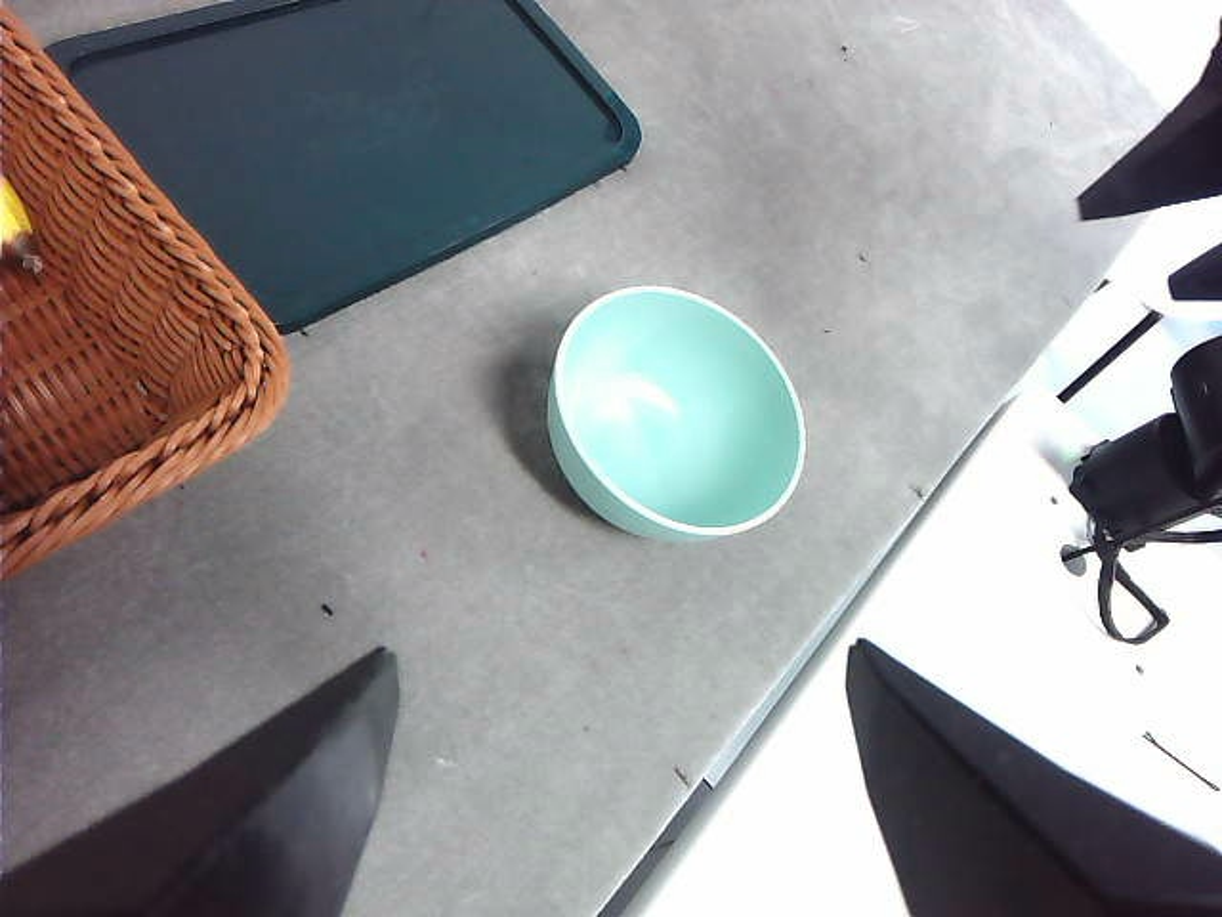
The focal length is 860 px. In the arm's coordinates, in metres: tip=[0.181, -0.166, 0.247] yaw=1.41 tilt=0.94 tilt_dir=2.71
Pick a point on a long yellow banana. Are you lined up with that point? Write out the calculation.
Long yellow banana: pixel (20, 243)
Spot straight below the gripper: (406, 853)
Gap right in the picture ≈ -0.162 m
Gap up in the picture ≈ 0.179 m
Picture right, in the arm's axes = (cos(yaw), sin(yaw)) = (cos(1.41), sin(1.41)) = (0.160, 0.987)
Picture up, in the arm's axes = (-sin(yaw), cos(yaw)) = (-0.987, 0.160)
Move = gap right × picture right + gap up × picture up = -0.162 × (0.160, 0.987) + 0.179 × (-0.987, 0.160) = (-0.203, -0.131) m
Goal = tip + move = (0.181, -0.166) + (-0.203, -0.131) = (-0.022, -0.297) m
Distance to move = √((-0.203)² + (-0.131)²) = 0.242 m
Lined up (within 0.02 m)? 0.242 ≥ 0.02, so no
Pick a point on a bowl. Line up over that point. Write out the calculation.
Bowl: pixel (676, 428)
Spot straight below the gripper: (406, 853)
Gap right in the picture ≈ 0.107 m
Gap up in the picture ≈ 0.195 m
Picture right, in the arm's axes = (cos(yaw), sin(yaw)) = (cos(1.41), sin(1.41)) = (0.160, 0.987)
Picture up, in the arm's axes = (-sin(yaw), cos(yaw)) = (-0.987, 0.160)
Move = gap right × picture right + gap up × picture up = 0.107 × (0.160, 0.987) + 0.195 × (-0.987, 0.160) = (-0.175, 0.137) m
Goal = tip + move = (0.181, -0.166) + (-0.175, 0.137) = (0.006, -0.029) m
Distance to move = √((-0.175)² + 0.137²) = 0.222 m
Lined up before the move (within 0.02 m)? 0.222 ≥ 0.02, so no
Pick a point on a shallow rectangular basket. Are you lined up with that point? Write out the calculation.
Shallow rectangular basket: pixel (142, 363)
Spot straight below the gripper: (406, 853)
Gap right in the picture ≈ -0.122 m
Gap up in the picture ≈ 0.160 m
Picture right, in the arm's axes = (cos(yaw), sin(yaw)) = (cos(1.41), sin(1.41)) = (0.160, 0.987)
Picture up, in the arm's axes = (-sin(yaw), cos(yaw)) = (-0.987, 0.160)
Move = gap right × picture right + gap up × picture up = -0.122 × (0.160, 0.987) + 0.160 × (-0.987, 0.160) = (-0.177, -0.095) m
Goal = tip + move = (0.181, -0.166) + (-0.177, -0.095) = (0.004, -0.261) m
Distance to move = √((-0.177)² + (-0.095)²) = 0.201 m
Lined up (within 0.02 m)? 0.201 ≥ 0.02, so no
